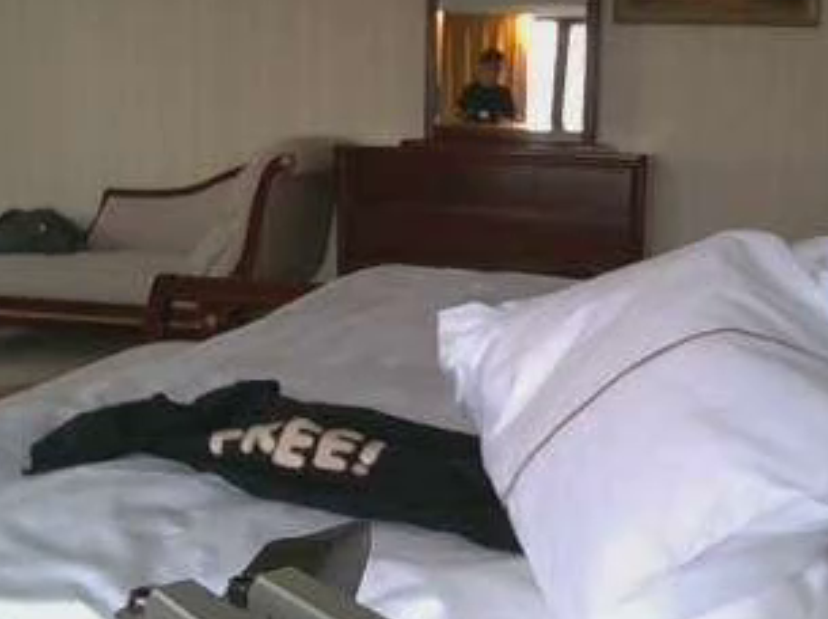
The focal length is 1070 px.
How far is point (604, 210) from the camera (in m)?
3.81
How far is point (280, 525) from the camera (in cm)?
89.9
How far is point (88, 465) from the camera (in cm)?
100.2
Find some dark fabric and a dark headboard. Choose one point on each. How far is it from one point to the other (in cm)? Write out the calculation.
Dark fabric: at (20, 229), depth ≈ 426.6 cm
Dark headboard: at (454, 202), depth ≈ 387.7 cm
Offset across the image ≈ 178.4 cm
Depth offset = 426.6 - 387.7 = 38.9 cm
Total distance = sqrt(offset across the image^2 + depth offset^2) = sqrt(178.4^2 + 38.9^2) = 182.6 cm
